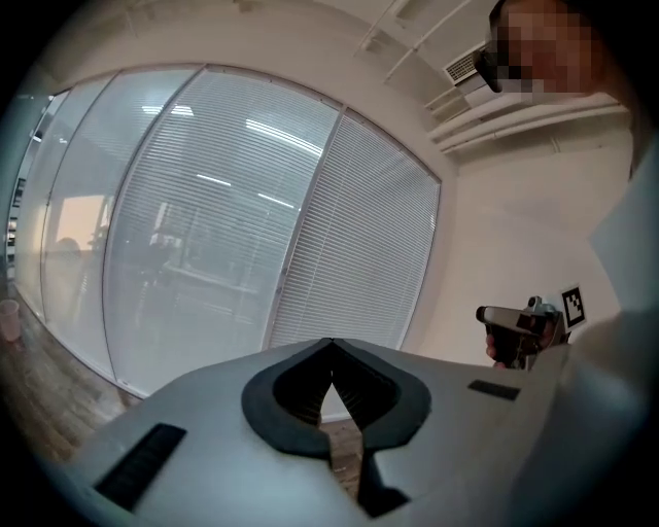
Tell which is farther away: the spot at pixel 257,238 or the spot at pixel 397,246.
spot at pixel 397,246
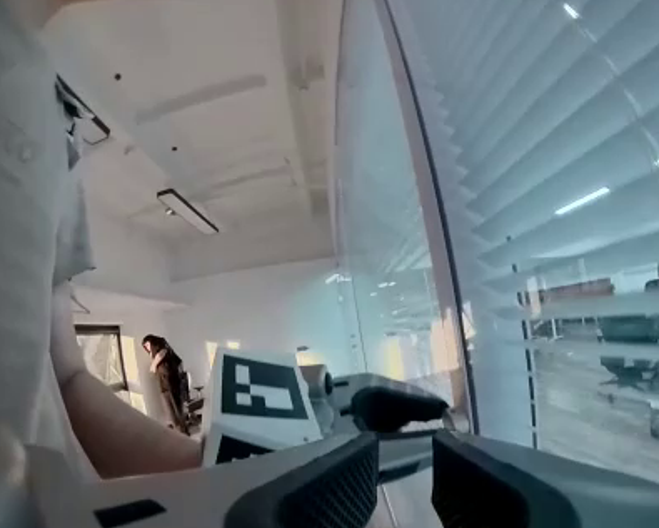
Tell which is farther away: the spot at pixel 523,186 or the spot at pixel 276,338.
spot at pixel 276,338
